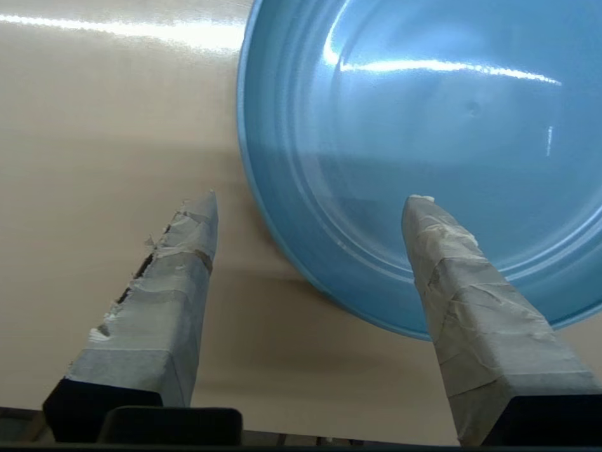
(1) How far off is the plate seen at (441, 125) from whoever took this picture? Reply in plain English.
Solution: The image puts the plate seen at (441, 125) at a depth of 185 millimeters.
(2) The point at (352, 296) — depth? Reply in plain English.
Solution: The point at (352, 296) has a depth from the camera of 175 millimeters.
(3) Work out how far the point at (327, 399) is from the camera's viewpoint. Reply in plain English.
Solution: The point at (327, 399) is at a depth of 224 millimeters.
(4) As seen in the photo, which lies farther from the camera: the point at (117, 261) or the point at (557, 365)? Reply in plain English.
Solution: Seen from the camera, of the point at (117, 261) and the point at (557, 365) the further one is the point at (117, 261).
